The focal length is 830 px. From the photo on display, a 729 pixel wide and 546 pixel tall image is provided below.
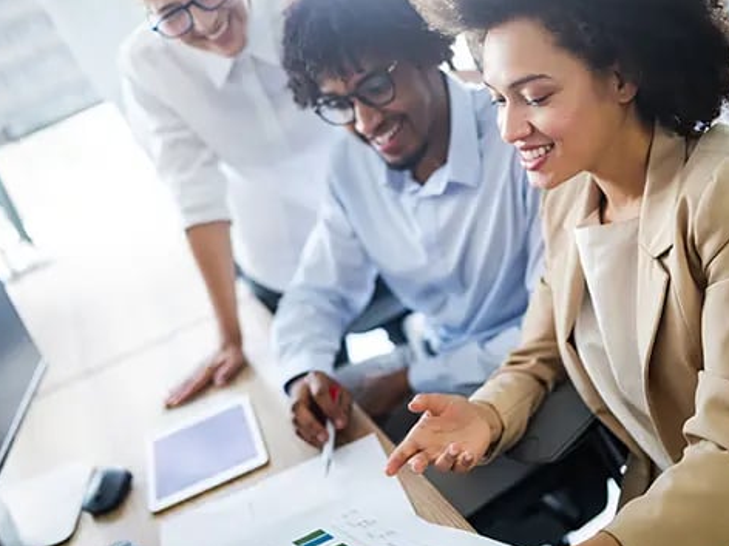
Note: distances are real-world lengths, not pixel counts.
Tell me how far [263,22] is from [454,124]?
0.43m

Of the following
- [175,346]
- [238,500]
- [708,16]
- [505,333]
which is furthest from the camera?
[175,346]

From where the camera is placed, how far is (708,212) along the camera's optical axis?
0.83 m

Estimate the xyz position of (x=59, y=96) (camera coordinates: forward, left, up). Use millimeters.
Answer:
(2818, 1047, 607)

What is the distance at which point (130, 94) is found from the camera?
5.45 ft

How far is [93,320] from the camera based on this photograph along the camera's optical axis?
1988mm

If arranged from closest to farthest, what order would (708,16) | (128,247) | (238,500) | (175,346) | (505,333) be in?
(708,16) < (238,500) < (505,333) < (175,346) < (128,247)

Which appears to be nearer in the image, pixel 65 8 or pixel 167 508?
pixel 167 508

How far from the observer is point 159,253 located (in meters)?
2.30

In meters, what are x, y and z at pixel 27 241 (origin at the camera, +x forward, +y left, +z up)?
(2.43, 1.00, 0.09)

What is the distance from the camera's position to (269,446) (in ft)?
4.09

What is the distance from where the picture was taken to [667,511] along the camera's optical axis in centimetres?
77

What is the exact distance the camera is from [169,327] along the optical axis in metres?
1.81

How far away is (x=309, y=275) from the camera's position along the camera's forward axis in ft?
5.10

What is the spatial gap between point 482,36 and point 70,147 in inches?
90.6

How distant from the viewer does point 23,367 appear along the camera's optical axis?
4.20 ft

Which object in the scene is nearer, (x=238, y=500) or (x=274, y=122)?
(x=238, y=500)

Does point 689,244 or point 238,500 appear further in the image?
point 238,500

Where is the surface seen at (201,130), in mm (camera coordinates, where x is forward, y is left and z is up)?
(1657, 327, 287)

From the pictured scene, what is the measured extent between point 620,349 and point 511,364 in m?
0.23

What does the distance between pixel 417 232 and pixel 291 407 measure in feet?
1.26

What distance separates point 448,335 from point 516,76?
783mm

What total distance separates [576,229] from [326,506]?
1.51ft
